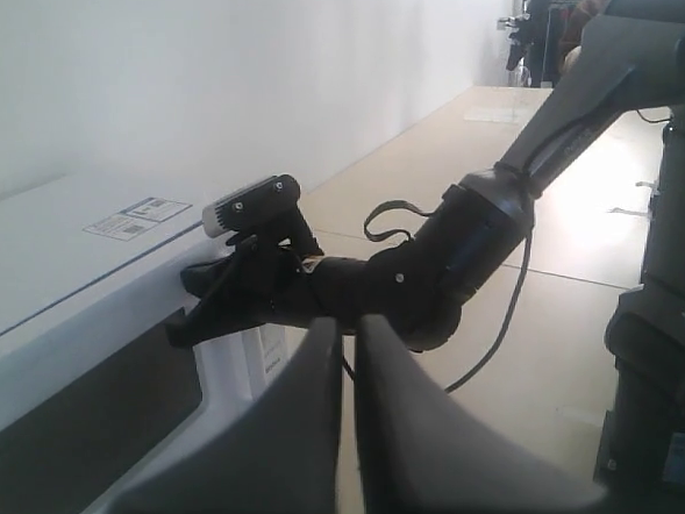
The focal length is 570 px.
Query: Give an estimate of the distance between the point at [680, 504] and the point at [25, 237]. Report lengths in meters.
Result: 0.677 m
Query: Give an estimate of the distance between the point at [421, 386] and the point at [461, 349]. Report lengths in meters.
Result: 0.724 m
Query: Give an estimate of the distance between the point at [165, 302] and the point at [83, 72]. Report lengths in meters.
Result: 0.405 m
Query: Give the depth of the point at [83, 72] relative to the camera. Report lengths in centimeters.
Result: 74.6 cm
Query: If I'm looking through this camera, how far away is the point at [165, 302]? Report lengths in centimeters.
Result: 51.8 cm
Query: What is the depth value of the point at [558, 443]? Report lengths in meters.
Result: 0.637 m
